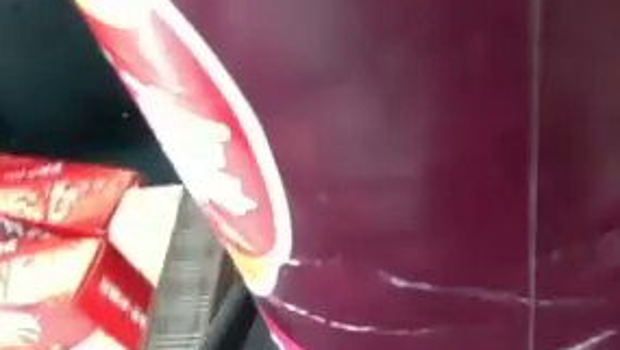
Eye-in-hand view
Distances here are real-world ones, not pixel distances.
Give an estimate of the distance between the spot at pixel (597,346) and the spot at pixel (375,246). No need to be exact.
1 in
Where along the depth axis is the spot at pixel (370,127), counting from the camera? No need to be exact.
2 in
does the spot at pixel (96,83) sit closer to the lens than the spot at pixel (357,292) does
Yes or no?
no
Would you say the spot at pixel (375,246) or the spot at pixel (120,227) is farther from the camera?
the spot at pixel (120,227)
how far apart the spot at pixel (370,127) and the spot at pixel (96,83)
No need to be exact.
28 in
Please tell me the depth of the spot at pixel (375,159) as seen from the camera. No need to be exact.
2 in
